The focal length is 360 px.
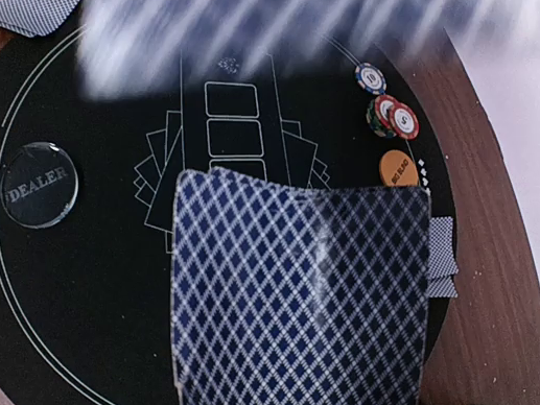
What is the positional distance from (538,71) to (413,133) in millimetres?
245

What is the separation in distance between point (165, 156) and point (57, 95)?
0.104 meters

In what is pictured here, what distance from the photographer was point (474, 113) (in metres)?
0.429

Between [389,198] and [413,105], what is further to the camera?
[413,105]

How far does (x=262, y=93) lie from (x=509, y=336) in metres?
0.409

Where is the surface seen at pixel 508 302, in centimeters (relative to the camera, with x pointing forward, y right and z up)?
(36.4, 29.8, -12.7)

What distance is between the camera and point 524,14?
350 millimetres

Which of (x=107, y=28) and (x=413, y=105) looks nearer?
(x=107, y=28)

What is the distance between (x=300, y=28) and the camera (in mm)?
341

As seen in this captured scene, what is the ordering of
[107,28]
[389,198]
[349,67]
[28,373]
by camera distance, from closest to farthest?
[389,198] → [28,373] → [107,28] → [349,67]

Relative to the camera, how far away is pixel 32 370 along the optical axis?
0.187 m

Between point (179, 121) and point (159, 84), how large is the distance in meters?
0.038

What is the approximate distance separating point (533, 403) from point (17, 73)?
0.709m

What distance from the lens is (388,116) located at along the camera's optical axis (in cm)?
32.5

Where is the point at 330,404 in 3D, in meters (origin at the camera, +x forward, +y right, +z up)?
(0.064, 0.012, -0.041)

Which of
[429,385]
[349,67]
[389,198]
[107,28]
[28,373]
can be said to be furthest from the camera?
[349,67]

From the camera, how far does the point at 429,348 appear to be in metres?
0.302

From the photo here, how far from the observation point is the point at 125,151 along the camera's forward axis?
249 millimetres

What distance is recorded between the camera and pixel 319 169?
0.305m

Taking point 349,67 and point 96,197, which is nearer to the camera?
point 96,197

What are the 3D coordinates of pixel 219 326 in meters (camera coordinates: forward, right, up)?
(0.065, -0.010, -0.024)

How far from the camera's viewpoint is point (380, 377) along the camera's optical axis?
0.064 meters

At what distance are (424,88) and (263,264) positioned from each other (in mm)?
411
